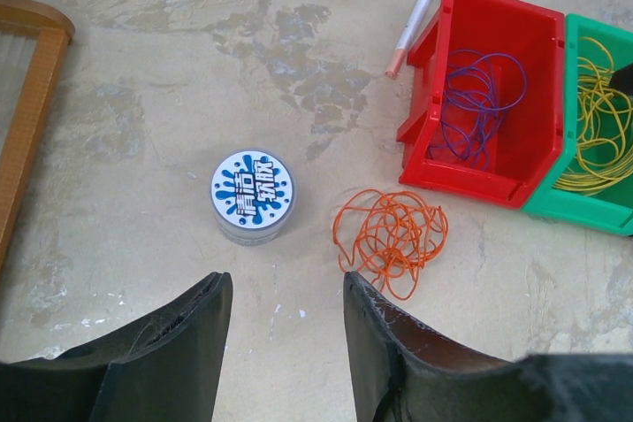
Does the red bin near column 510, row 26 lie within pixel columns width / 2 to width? yes
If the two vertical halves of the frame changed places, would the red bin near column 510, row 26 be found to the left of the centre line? yes
